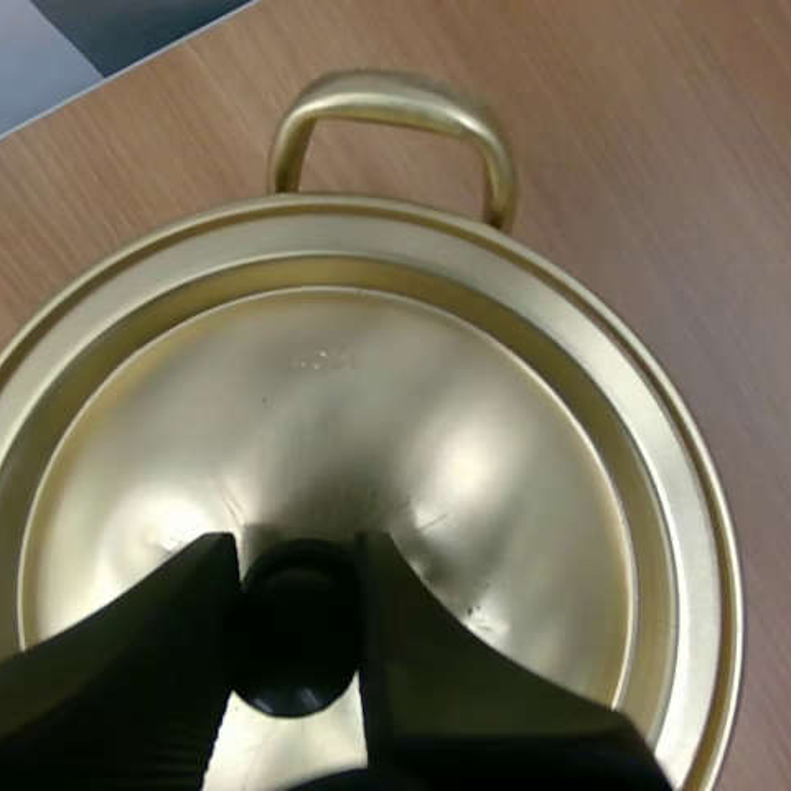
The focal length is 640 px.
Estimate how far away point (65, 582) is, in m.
0.14
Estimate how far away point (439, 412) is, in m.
0.14
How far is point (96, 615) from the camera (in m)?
0.09
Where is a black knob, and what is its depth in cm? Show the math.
Location: (295, 641)
Endpoints: (294, 541), (294, 717)
Span in the image = 717 - 541 = 176 px
Physical span ~ 3.1 cm
Distance = focal length * physical span / span in the image = 640 * 3.1 / 176 = 11.3 cm
